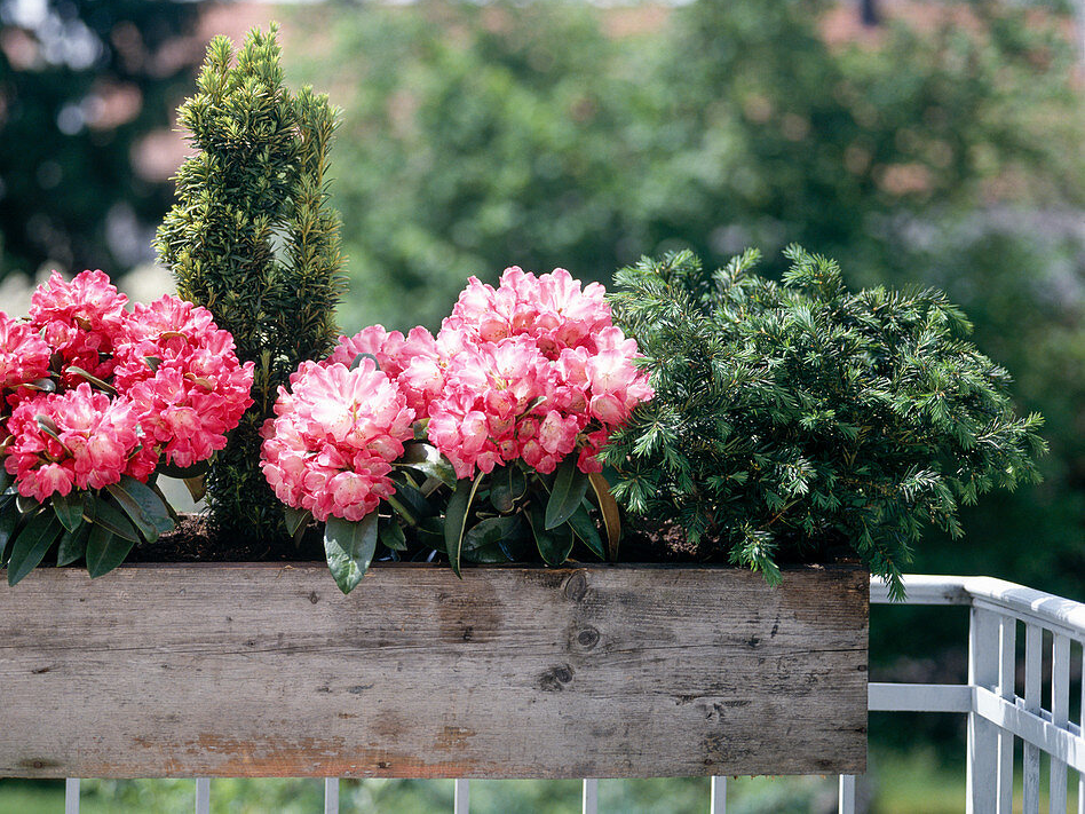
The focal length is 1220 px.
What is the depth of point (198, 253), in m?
1.254
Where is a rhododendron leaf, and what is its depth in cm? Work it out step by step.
Position in the image: (458, 519)
Edges: (456, 575), (467, 480)
Size in pixels = √((467 − 456)² + (575 − 480)²) = 96 px
Real size ≈ 8.9 cm
Distance from the camera = focal length × real size / size in pixels = 1220 × 8.9 / 96 = 113.1 cm
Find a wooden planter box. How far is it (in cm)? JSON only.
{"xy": [406, 671], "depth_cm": 113.6}
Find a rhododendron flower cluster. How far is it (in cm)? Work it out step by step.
Position in the image: (475, 387)
Edges: (267, 444), (633, 342)
Size in pixels = √((633 − 267)² + (444 − 342)²) = 380 px
Real size ≈ 35.2 cm
Distance from the camera = focal length × real size / size in pixels = 1220 × 35.2 / 380 = 113.0 cm
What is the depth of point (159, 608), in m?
1.135
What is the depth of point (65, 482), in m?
1.099
